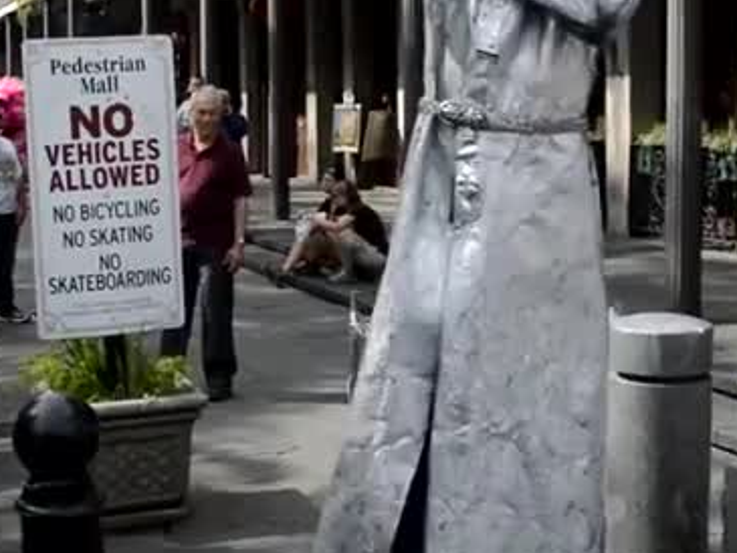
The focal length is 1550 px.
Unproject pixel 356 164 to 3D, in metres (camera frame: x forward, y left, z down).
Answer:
(22.68, 0.18, -1.65)

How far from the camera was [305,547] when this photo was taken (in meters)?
5.88

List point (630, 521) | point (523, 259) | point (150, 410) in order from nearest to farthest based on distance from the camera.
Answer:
1. point (523, 259)
2. point (630, 521)
3. point (150, 410)

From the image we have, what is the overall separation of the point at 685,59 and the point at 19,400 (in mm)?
4233

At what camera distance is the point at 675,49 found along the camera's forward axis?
673 cm

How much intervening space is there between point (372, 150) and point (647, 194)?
7.39 m

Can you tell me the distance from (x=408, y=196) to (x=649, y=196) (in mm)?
12609

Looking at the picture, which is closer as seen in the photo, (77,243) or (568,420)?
(568,420)

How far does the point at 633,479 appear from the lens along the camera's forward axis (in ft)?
16.1

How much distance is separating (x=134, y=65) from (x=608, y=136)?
34.2 ft

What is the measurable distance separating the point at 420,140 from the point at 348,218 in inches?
385

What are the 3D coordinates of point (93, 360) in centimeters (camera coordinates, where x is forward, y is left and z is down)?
(631, 111, 34)

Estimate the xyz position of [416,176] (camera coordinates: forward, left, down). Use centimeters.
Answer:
(352, -11, -23)

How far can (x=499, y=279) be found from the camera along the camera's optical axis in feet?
11.0

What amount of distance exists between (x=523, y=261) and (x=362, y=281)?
31.9 ft

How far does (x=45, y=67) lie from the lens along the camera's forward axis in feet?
20.3

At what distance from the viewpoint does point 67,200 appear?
6301 millimetres

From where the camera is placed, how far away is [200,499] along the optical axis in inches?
260

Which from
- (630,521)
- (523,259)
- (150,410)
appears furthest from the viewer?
(150,410)

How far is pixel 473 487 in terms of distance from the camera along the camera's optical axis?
11.0ft

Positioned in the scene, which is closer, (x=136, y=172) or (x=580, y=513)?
(x=580, y=513)

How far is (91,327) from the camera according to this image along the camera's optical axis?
246 inches
